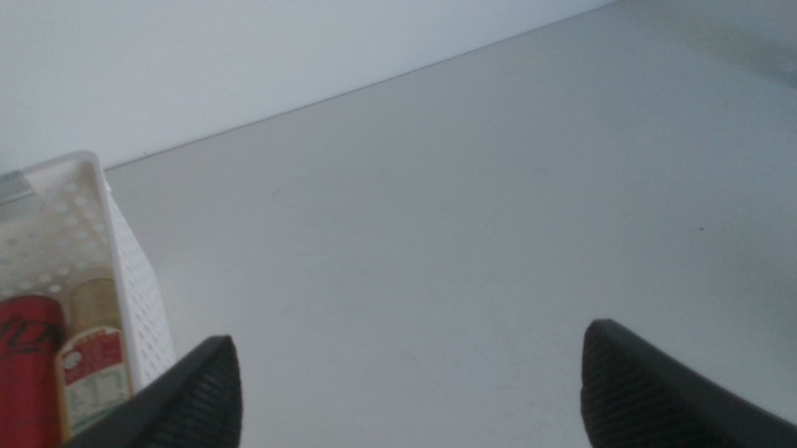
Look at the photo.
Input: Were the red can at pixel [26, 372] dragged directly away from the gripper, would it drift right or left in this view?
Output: left
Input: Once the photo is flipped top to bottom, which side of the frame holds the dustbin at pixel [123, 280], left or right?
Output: left
